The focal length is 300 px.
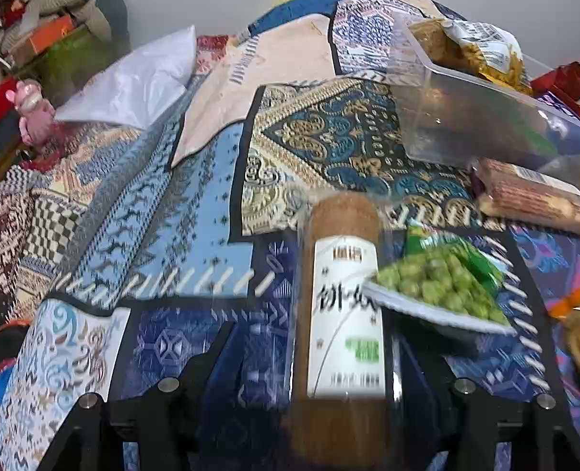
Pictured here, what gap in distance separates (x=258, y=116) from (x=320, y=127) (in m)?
0.05

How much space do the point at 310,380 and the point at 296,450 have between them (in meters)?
0.03

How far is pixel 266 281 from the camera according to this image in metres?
0.14

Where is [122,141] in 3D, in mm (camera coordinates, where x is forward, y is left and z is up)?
(496, 334, 187)

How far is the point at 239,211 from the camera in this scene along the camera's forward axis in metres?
0.16

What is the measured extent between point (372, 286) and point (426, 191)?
0.10 m

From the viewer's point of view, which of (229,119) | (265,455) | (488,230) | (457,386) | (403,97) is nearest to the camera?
(457,386)

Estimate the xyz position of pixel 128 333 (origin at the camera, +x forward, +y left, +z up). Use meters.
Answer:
(0.129, 0.084, -0.048)

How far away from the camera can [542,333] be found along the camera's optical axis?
0.330ft

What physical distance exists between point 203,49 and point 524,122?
31.75 inches

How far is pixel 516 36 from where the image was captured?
893 millimetres

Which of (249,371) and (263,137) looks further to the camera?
(263,137)

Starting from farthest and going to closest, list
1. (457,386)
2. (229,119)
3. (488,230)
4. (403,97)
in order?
(229,119), (403,97), (488,230), (457,386)

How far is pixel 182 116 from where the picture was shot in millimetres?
285

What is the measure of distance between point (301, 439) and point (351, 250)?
7.0 centimetres

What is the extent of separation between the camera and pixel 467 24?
0.461ft

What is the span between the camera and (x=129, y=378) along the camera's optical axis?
0.11m

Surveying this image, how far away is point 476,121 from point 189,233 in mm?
185

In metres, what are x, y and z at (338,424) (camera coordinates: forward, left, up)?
(0.076, -0.014, -0.057)

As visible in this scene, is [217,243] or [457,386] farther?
[217,243]

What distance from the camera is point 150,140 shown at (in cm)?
29.2

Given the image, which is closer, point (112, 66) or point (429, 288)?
point (429, 288)

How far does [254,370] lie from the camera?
4.37 inches
